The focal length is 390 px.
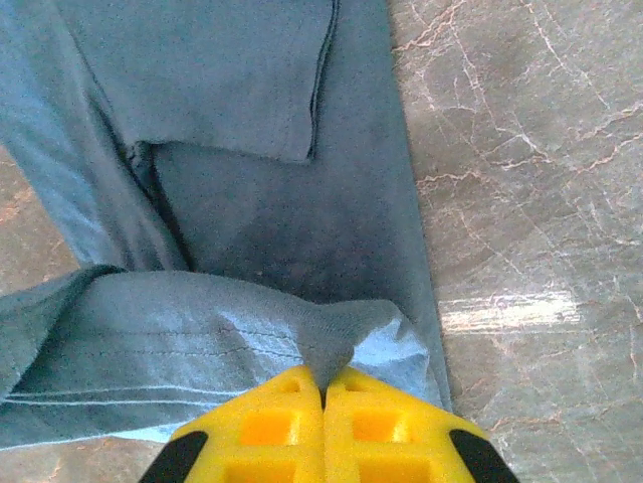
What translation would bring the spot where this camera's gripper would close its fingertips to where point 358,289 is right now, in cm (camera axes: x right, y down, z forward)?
(1.5, -1.1, 9.1)

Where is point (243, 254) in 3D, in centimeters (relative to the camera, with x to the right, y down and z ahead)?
(-4.1, 0.8, 19.9)

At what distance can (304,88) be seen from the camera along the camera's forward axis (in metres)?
0.158

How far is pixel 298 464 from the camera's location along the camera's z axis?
5.6cm

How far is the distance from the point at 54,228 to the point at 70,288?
0.148 metres

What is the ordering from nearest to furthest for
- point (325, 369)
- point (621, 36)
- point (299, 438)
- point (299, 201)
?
point (299, 438)
point (325, 369)
point (621, 36)
point (299, 201)

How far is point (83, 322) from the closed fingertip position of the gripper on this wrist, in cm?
8.7

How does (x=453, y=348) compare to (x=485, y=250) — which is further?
(x=453, y=348)

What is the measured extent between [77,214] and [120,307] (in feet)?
0.420

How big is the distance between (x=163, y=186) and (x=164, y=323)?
0.096 meters

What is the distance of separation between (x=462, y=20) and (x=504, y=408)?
0.168m

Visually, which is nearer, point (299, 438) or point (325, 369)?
point (299, 438)

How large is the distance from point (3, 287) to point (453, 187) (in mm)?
330

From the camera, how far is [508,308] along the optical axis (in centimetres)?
16.6

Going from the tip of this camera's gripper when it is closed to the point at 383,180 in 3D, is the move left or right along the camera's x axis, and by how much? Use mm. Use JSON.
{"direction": "right", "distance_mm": 23}

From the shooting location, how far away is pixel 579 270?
15.0cm

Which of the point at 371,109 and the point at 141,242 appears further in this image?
the point at 141,242

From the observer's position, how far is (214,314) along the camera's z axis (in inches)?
4.69

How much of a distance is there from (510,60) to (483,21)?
1.6 centimetres

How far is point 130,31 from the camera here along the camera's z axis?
166 millimetres

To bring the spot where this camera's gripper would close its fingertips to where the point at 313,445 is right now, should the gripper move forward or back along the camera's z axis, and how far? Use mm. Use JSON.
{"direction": "back", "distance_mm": 33}

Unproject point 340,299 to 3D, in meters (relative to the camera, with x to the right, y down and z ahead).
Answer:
(0.007, 0.029, 0.190)

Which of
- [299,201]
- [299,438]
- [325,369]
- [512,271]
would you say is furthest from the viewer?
[299,201]

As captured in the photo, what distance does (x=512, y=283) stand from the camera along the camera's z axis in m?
0.161

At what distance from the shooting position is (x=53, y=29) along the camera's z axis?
17.3 cm

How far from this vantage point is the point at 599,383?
165 mm

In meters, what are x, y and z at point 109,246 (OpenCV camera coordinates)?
(-0.125, 0.004, 0.225)
